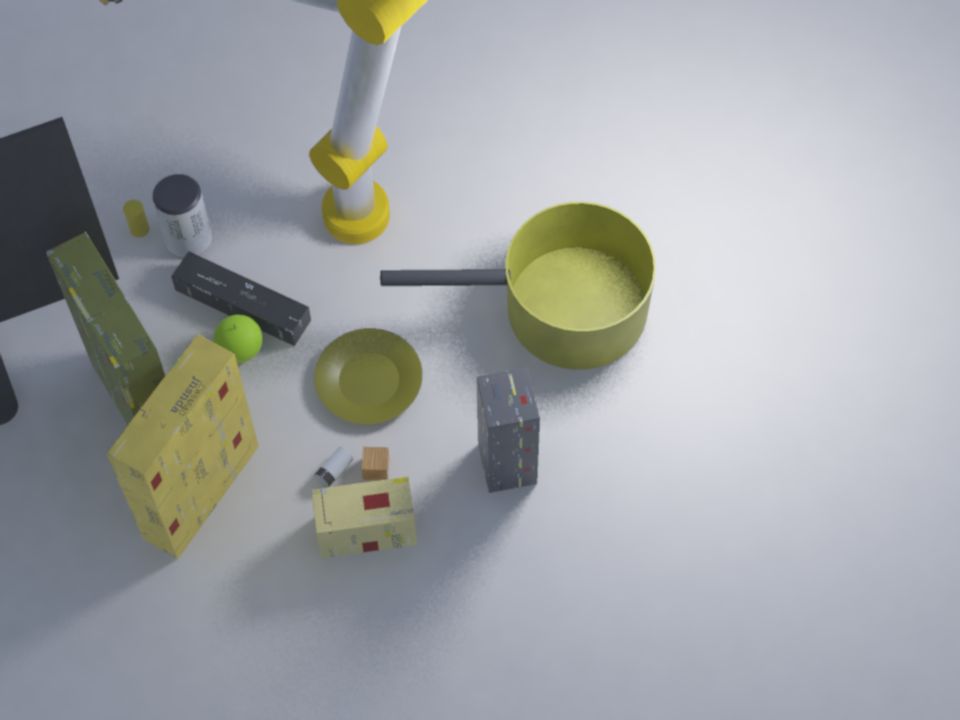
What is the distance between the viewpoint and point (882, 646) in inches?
94.43

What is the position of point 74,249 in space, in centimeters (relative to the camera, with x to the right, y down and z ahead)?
(-49.6, -13.5, 233.3)

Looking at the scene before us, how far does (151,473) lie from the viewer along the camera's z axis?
7.366 feet

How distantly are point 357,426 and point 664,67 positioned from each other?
28.79 inches

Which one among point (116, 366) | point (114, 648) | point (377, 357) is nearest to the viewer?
point (116, 366)

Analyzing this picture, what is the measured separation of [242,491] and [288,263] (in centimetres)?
35.0

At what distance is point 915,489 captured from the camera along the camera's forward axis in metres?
2.498

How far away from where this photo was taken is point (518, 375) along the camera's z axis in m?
2.360

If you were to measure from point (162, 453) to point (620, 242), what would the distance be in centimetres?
73.2

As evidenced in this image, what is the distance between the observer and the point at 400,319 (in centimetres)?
262.4

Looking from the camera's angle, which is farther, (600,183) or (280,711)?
(600,183)

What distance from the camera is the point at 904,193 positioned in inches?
106.76

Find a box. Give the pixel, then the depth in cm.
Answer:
(241, 297), 259.6 cm

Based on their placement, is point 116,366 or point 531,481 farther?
point 531,481

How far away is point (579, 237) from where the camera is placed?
2647mm

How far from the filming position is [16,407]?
8.387ft

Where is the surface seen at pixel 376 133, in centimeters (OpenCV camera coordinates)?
(-13.8, -30.1, 253.3)

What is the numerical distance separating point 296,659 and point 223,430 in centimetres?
30.2

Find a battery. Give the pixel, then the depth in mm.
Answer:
[334, 466], 2493 mm
